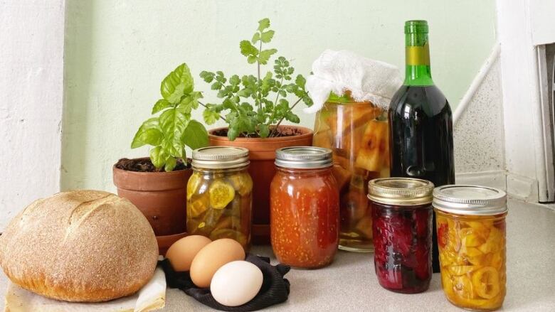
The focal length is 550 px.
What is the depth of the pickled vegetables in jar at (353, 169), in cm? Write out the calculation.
Edge pixels: (348, 91), (348, 251)
Real span ≈ 30.6 cm
Apparent span = 251 − 91 = 160 px
Depth = focal length × real span / apparent span = 550 × 30.6 / 160 = 105.2 cm
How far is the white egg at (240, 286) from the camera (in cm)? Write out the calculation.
Edge pixels: (210, 283), (262, 283)
Real span ≈ 7.7 cm
Apparent span = 262 − 210 = 52 px
Depth = focal length × real span / apparent span = 550 × 7.7 / 52 = 81.4 cm
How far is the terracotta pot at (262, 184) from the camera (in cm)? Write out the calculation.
Edge pixels: (260, 137), (260, 243)
Real span ≈ 21.2 cm
Apparent span = 243 − 137 = 106 px
Depth = focal length × real span / apparent span = 550 × 21.2 / 106 = 110.0 cm
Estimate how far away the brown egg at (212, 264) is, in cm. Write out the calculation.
Edge pixels: (190, 279), (238, 242)
Real span ≈ 9.6 cm
Apparent span = √((238 − 190)² + (279 − 242)²) = 61 px
Depth = focal length × real span / apparent span = 550 × 9.6 / 61 = 86.6 cm
